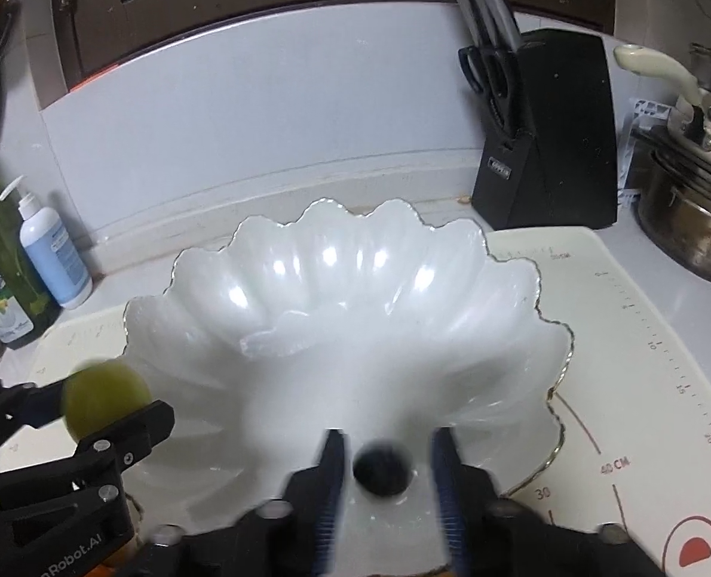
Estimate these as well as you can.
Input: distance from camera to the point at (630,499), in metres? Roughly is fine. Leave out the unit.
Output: 0.15
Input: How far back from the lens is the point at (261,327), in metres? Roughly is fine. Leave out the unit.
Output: 0.29
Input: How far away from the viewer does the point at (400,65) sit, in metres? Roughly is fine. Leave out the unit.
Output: 0.35
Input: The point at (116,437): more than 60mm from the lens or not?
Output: Yes.
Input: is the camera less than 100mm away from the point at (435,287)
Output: No.
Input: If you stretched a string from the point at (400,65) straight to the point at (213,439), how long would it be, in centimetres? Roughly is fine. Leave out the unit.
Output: 39
